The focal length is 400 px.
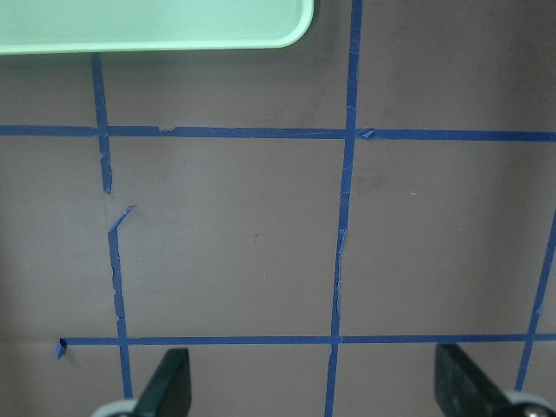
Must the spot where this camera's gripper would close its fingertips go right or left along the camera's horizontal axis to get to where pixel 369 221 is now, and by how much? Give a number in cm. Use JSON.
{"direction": "right", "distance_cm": 8.5}

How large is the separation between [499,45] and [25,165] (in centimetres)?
48.0

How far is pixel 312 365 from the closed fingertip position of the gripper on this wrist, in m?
0.350

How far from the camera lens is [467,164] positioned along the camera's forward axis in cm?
42.0

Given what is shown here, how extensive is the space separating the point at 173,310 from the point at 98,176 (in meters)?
0.167

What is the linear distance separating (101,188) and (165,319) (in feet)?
0.533

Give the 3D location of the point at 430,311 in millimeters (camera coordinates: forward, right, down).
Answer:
(470, 176, 118)

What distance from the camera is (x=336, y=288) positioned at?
456 mm

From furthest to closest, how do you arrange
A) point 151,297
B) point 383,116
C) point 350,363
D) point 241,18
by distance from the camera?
1. point 350,363
2. point 151,297
3. point 383,116
4. point 241,18

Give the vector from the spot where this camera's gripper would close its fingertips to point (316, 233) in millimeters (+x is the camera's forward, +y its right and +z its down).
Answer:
(275, 28, -33)

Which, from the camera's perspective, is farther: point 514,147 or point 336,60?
point 514,147

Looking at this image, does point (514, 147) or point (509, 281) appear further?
point (509, 281)

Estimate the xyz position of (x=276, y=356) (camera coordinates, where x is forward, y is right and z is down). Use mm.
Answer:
(479, -3, 174)

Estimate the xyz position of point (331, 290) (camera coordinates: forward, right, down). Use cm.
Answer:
(45.6, 5.9, 9.1)

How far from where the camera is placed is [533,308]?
47.5 centimetres

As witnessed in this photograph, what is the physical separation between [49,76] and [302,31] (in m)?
0.240

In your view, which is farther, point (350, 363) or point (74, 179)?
point (350, 363)

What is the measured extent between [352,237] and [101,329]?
11.89 inches

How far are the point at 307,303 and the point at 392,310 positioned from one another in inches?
3.89

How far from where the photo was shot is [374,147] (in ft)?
1.349

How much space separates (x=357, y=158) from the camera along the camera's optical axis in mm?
414

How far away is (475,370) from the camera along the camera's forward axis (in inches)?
4.84

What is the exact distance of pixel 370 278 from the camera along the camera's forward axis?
0.454m

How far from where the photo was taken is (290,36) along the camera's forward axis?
362 millimetres

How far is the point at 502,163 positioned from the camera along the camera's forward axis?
1.383 ft

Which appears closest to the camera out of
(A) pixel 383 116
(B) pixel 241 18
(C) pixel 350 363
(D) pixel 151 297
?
(B) pixel 241 18

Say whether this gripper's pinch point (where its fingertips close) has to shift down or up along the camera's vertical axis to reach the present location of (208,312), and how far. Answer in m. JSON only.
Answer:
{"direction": "down", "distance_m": 0.058}
